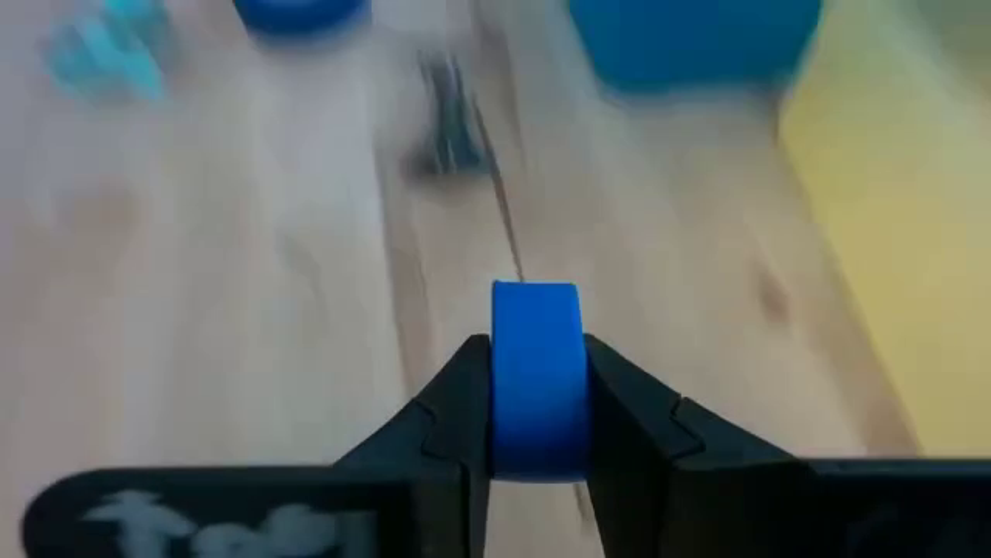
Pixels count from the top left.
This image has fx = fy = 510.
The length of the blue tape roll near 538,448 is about 1.4 inches.
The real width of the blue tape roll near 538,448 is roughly 0.7 inches.
